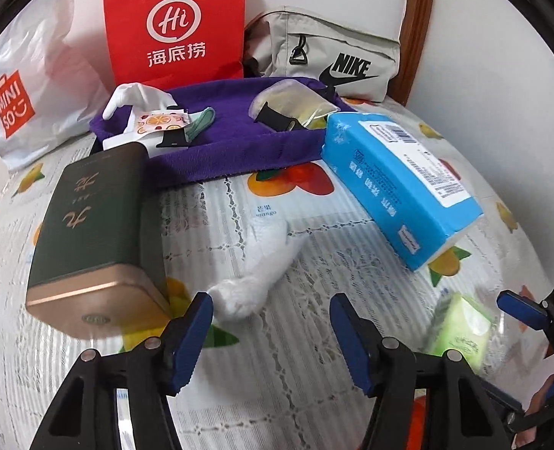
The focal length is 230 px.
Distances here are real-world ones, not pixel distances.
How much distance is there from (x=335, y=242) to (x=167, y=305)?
5.11 inches

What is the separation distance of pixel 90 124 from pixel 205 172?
228 millimetres

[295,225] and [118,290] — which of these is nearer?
[118,290]

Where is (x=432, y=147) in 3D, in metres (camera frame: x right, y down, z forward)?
(0.281, -0.144, 0.339)

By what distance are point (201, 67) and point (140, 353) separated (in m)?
0.404

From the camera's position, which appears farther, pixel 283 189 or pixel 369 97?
pixel 369 97

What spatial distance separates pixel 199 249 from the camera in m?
0.164

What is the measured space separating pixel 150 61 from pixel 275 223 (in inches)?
13.59

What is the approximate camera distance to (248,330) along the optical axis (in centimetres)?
13.1

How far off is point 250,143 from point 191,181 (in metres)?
0.062

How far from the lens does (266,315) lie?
0.138 m

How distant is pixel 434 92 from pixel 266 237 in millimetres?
680

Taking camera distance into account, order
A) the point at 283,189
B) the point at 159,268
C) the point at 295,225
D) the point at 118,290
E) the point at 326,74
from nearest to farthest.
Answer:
the point at 118,290
the point at 159,268
the point at 295,225
the point at 283,189
the point at 326,74

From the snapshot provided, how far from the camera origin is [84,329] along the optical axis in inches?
3.64

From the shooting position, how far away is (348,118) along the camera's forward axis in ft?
0.661

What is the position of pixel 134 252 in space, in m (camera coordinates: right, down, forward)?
(-0.066, 0.012, 0.093)

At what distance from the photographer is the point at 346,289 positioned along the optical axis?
0.155 meters

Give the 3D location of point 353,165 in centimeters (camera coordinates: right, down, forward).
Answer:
(7.0, -5.4, 20.1)

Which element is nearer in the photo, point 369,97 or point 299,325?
point 299,325

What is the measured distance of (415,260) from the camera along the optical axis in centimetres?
16.0

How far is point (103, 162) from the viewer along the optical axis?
0.411 feet

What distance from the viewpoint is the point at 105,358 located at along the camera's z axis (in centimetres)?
6.0

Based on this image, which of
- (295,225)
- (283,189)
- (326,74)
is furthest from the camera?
(326,74)
